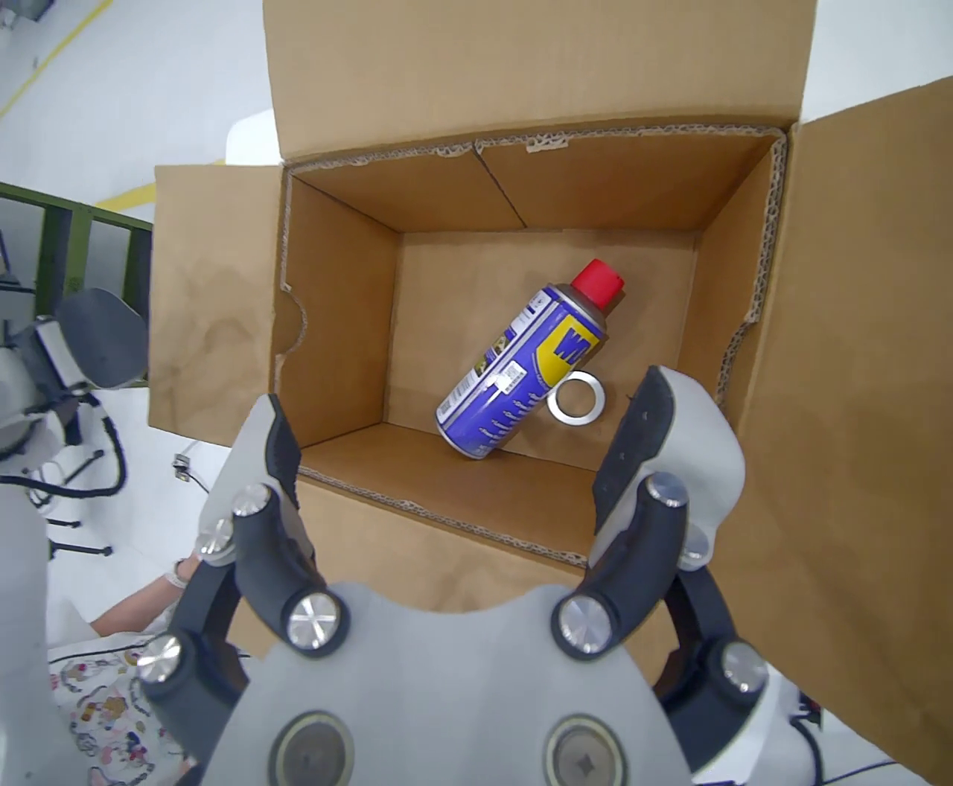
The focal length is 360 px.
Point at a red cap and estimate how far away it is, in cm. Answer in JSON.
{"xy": [597, 282], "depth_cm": 27.4}
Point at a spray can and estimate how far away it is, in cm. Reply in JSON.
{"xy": [561, 326], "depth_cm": 27.2}
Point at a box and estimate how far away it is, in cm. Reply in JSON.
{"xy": [464, 156], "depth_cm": 21.4}
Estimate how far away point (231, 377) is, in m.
0.285
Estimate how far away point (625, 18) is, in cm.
14.9
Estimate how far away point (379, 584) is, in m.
0.226
